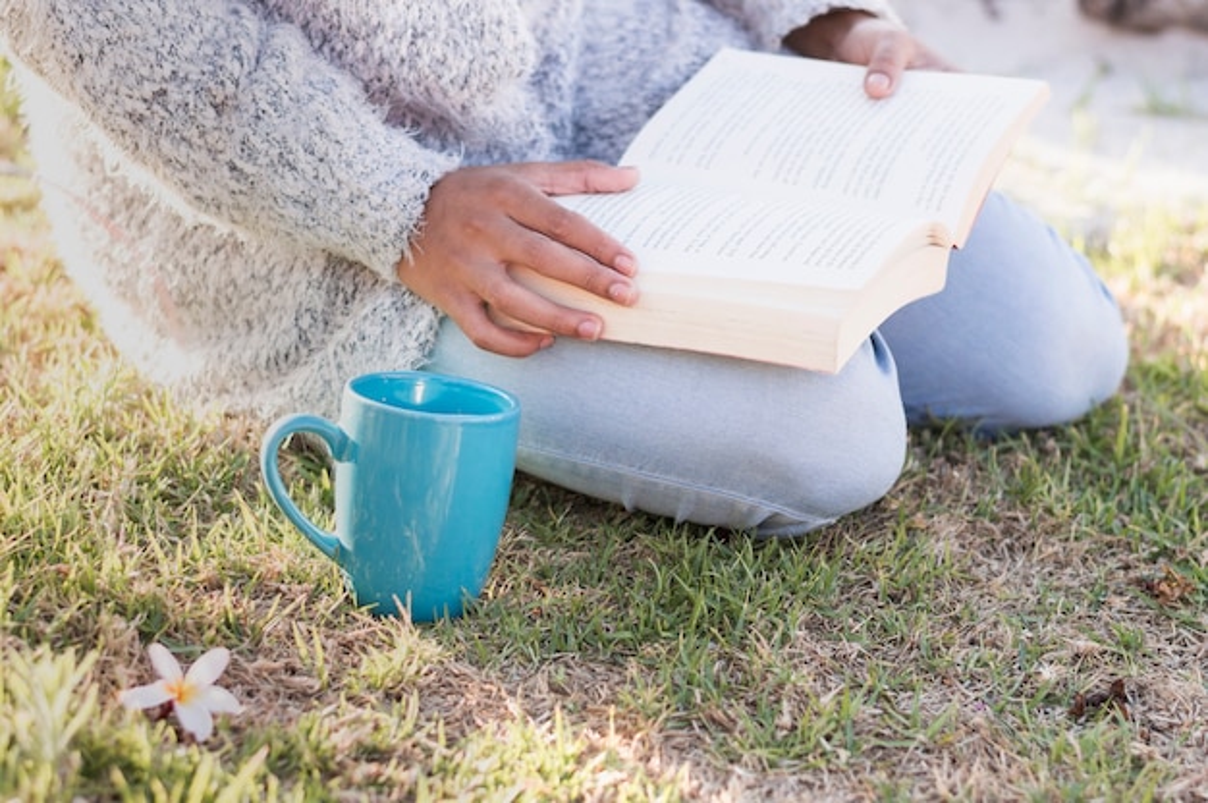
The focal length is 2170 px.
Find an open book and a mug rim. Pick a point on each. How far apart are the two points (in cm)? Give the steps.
Open book: pixel (799, 205), depth ≈ 107.5 cm
Mug rim: pixel (437, 379), depth ≈ 100.2 cm
Gap across the image ≈ 19.4 cm
Depth gap = 107.5 - 100.2 = 7.3 cm
Total distance = sqrt(gap across the image^2 + depth gap^2) = sqrt(19.4^2 + 7.3^2) = 20.7 cm
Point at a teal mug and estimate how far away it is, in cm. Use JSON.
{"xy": [410, 487], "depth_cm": 96.0}
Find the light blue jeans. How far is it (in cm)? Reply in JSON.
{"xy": [817, 421], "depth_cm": 105.5}
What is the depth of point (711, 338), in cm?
100.0
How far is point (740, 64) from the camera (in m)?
1.215
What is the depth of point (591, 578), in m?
1.063
